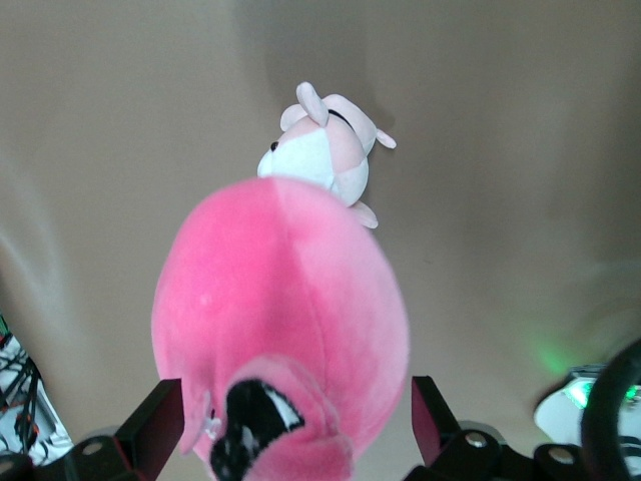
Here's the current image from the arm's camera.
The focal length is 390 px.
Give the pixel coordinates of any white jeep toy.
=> not in this picture
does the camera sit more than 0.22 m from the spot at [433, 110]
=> yes
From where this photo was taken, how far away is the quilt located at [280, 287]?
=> quilt not found
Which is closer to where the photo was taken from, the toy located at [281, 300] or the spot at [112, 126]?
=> the toy located at [281, 300]
